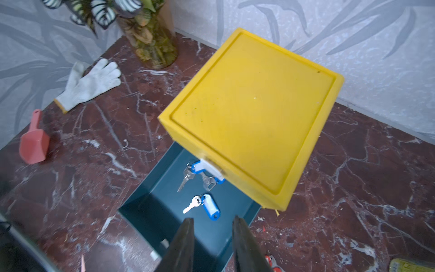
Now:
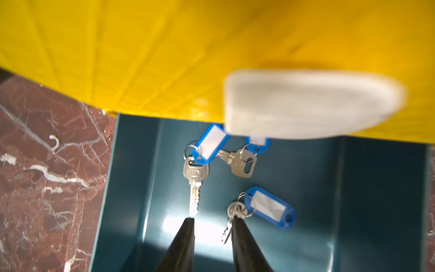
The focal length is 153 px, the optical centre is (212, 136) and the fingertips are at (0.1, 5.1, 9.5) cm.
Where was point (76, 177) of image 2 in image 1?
[131, 169]
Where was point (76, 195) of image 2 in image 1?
[127, 180]
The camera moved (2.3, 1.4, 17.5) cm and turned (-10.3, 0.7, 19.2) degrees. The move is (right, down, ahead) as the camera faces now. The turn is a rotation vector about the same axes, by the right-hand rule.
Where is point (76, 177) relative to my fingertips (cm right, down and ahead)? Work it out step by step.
In image 1: (131, 169)
Lens distortion: small
Without the rotation = (131, 169) rotated by (10.3, -0.7, -19.2) degrees = (142, 166)
Shift in x = 142 - 76 = 66 px
Pixels from centre = 142 - 212 = -70 px
Depth = (focal length * move right - pixels from centre * move ahead) / shift = (153 * 2.3 - (-70) * 17.5) / 66 = (351.9 - (-1225)) / 66 = 1576.9 / 66 = 23.9 cm
Right of the camera: about -21.3 cm
Down from the camera: about 5.9 cm
From the fingertips = (right, down, depth) - fingertips = (-21.3, 5.9, 23.9) - (0.1, 5.1, 9.5) = (-21.4, 0.8, 14.4) cm
Between the fingers? no
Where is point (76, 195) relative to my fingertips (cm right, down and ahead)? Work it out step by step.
In image 1: (127, 180)
Lens distortion: small
Without the rotation = (127, 180) rotated by (10.3, -0.7, -19.2) degrees = (143, 176)
Shift in x = 143 - 76 = 67 px
Pixels from centre = 143 - 212 = -69 px
Depth = (focal length * move right - pixels from centre * move ahead) / shift = (153 * 2.3 - (-69) * 17.5) / 67 = (351.9 - (-1207.5)) / 67 = 1559.4 / 67 = 23.3 cm
Right of the camera: about -20.8 cm
Down from the camera: about 8.4 cm
From the fingertips = (right, down, depth) - fingertips = (-20.8, 8.4, 23.3) - (0.1, 5.1, 9.5) = (-20.9, 3.3, 13.8) cm
Between the fingers? no
